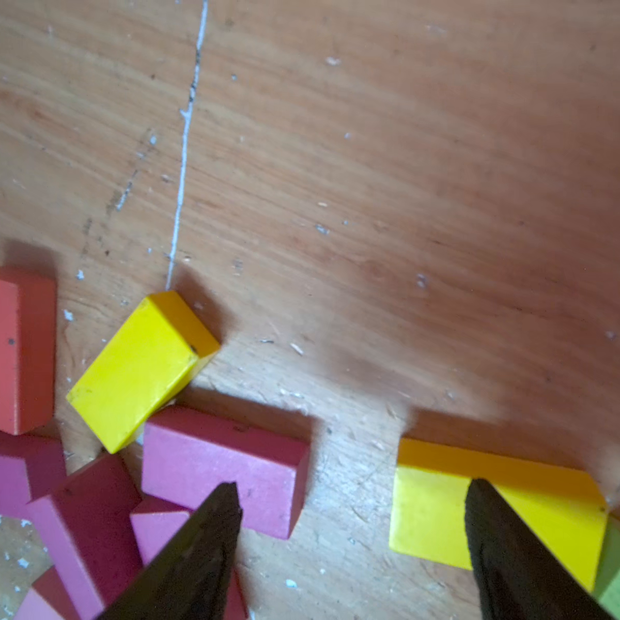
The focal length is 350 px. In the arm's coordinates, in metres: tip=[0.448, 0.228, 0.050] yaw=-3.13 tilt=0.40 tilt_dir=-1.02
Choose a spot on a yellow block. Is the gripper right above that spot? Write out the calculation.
Yellow block: at (428, 515)
Spot straight below the gripper: (377, 441)
Offset right in the picture ≈ 0.019 m
Offset up in the picture ≈ -0.014 m
Picture right, in the arm's axes = (cos(yaw), sin(yaw)) = (cos(-3.13), sin(-3.13)) = (-1.000, -0.012)
Picture up, in the arm's axes = (-sin(yaw), cos(yaw)) = (0.012, -1.000)
Move = offset right × picture right + offset up × picture up = 0.019 × (-1.000, -0.012) + (-0.014) × (0.012, -1.000) = (-0.019, 0.014) m
New position = tip + move = (0.448, 0.228) + (-0.019, 0.014) = (0.429, 0.242) m
Distance to move = √((-0.019)² + 0.014²) = 0.024 m
Lined up (within 0.02 m)? 0.024 ≥ 0.02, so no
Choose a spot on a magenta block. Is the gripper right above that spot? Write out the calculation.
Magenta block: at (213, 455)
Spot straight below the gripper: (377, 441)
Offset right in the picture ≈ -0.058 m
Offset up in the picture ≈ -0.005 m
Picture right, in the arm's axes = (cos(yaw), sin(yaw)) = (cos(-3.13), sin(-3.13)) = (-1.000, -0.012)
Picture up, in the arm's axes = (-sin(yaw), cos(yaw)) = (0.012, -1.000)
Move = offset right × picture right + offset up × picture up = -0.058 × (-1.000, -0.012) + (-0.005) × (0.012, -1.000) = (0.058, 0.006) m
New position = tip + move = (0.448, 0.228) + (0.058, 0.006) = (0.506, 0.234) m
Distance to move = √(0.058² + 0.006²) = 0.058 m
Lined up (within 0.02 m)? 0.058 ≥ 0.02, so no
